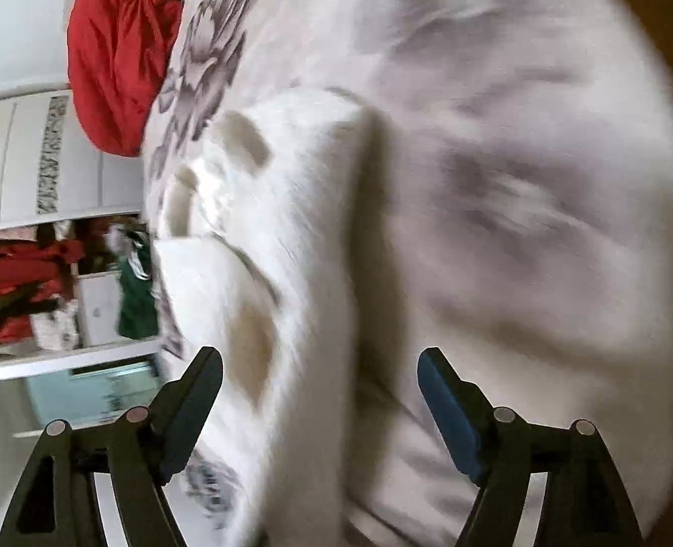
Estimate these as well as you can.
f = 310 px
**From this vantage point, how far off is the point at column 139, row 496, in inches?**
1.5 inches

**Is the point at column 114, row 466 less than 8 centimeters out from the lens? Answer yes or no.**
yes

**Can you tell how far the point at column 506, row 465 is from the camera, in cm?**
5.2 centimeters

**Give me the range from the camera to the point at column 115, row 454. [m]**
0.046 meters

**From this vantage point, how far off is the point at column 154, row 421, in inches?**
2.4 inches

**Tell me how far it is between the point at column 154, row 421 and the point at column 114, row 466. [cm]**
2.0 centimeters

